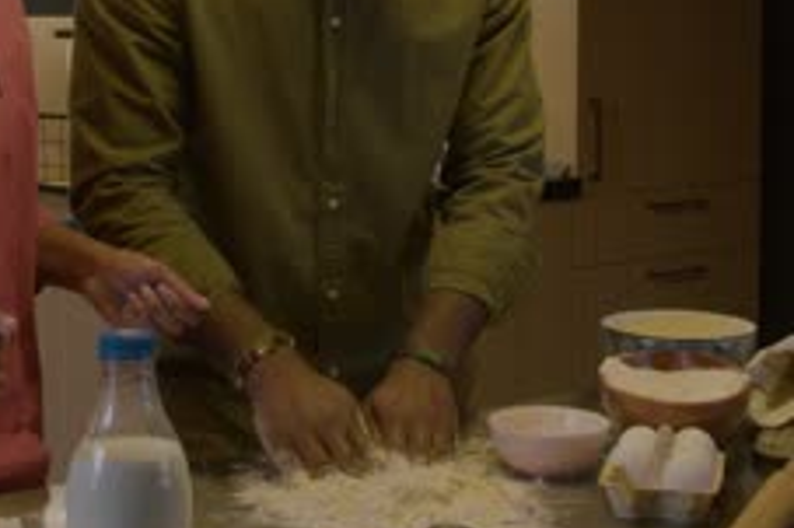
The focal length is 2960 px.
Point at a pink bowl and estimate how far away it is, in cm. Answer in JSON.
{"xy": [550, 438], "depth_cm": 251.2}
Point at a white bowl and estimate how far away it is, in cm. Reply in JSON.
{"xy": [680, 333], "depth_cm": 276.3}
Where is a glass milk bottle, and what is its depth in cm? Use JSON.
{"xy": [127, 522], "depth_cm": 205.7}
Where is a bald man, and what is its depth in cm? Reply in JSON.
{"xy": [320, 89], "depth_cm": 287.8}
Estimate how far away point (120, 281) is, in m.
2.476
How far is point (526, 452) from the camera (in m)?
2.519
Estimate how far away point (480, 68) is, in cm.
303.3
